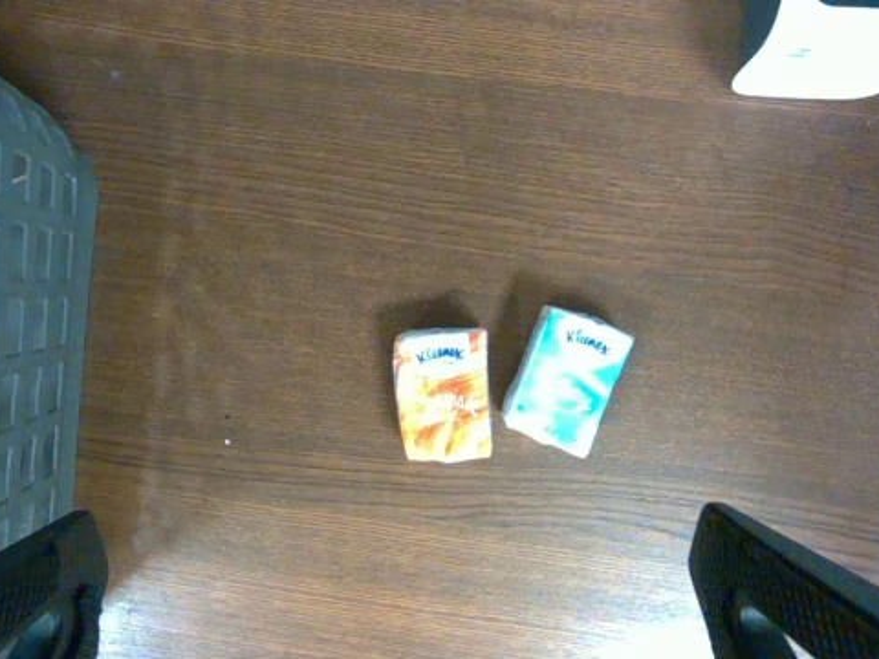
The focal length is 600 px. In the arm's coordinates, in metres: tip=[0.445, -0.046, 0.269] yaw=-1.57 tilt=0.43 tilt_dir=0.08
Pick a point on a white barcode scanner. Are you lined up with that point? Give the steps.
White barcode scanner: at (830, 48)
Where the gripper would land: (417, 378)
Error right in the image ≈ 0.211 m
Error up in the image ≈ 0.176 m
Image right, in the arm's axes = (cos(yaw), sin(yaw)) = (cos(-1.57), sin(-1.57)) = (0.001, -1.000)
Image up, in the arm's axes = (-sin(yaw), cos(yaw)) = (1.000, 0.001)
Move = error right * image right + error up * image up = 0.211 * (0.001, -1.000) + 0.176 * (1.000, 0.001) = (0.176, -0.211) m
Goal = tip + move = (0.445, -0.046) + (0.176, -0.211) = (0.621, -0.257) m
Length of the move = sqrt(0.176^2 + (-0.211)^2) = 0.275 m
Lined up (within 0.02 m)? 0.275 >= 0.02, so no
